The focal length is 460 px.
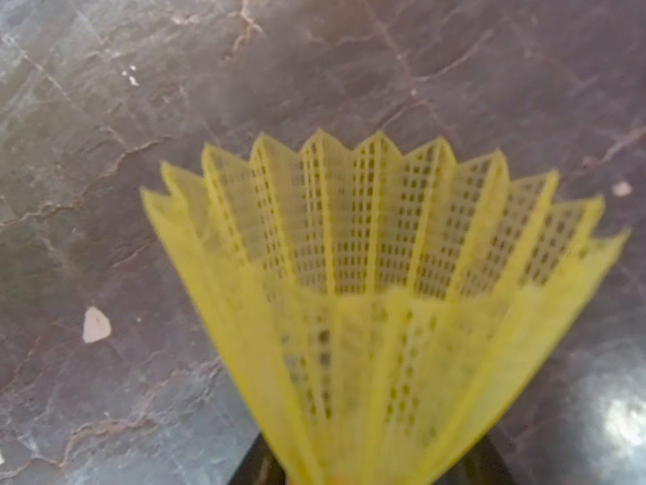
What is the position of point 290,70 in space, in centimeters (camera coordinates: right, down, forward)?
(-0.7, -3.7, 10.3)

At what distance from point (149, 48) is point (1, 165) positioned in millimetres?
52

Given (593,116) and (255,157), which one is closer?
(593,116)

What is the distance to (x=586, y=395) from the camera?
91 mm

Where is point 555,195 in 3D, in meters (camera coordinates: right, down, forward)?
(0.047, -0.009, 0.089)

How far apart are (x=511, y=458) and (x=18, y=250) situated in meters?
0.131

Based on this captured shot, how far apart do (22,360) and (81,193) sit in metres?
0.046

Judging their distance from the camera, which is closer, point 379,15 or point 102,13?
point 379,15

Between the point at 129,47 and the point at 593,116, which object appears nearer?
the point at 593,116

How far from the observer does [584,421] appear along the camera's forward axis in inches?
3.63

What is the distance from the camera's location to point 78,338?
5.04 inches

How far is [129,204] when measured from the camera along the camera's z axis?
119 mm

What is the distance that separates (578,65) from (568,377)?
5.8cm

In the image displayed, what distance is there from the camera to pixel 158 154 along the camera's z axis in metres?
0.115

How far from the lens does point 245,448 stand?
117mm

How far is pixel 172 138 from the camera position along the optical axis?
0.114 metres

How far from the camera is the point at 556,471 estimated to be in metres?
0.095

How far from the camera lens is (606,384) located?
90 millimetres

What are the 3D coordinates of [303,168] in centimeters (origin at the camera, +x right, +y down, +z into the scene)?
(-0.4, -1.6, 10.3)

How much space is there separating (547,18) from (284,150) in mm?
62
